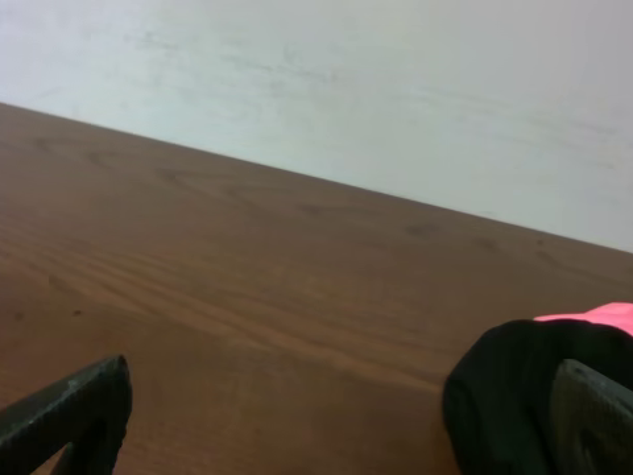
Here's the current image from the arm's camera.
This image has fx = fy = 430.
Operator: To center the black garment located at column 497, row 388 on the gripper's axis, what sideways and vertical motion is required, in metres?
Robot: 0.102m right / 0.135m down.
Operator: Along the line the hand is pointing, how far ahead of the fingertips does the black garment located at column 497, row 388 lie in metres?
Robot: Approx. 0.140m.
